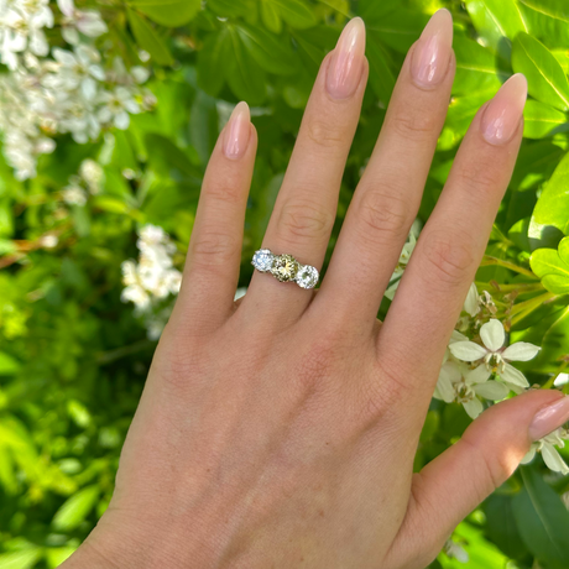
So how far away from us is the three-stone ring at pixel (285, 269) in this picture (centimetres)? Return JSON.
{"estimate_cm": 20.8}
